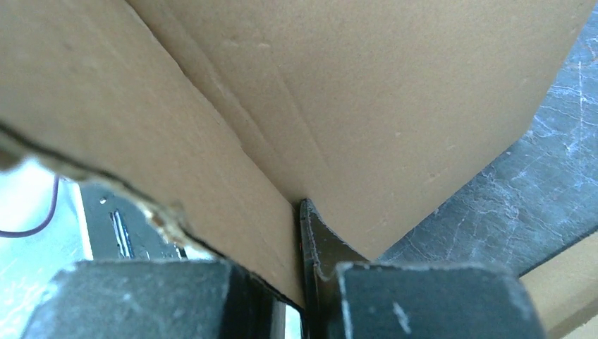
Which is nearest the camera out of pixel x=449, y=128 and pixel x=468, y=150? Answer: pixel x=449, y=128
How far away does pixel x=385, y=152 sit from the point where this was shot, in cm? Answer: approximately 14.7 cm
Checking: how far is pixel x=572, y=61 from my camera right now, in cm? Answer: approximately 25.3 cm
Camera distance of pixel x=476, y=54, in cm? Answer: approximately 13.7 cm
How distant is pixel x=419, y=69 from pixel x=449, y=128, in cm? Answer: approximately 5.4 cm
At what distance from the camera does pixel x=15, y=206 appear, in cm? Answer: approximately 49.5 cm
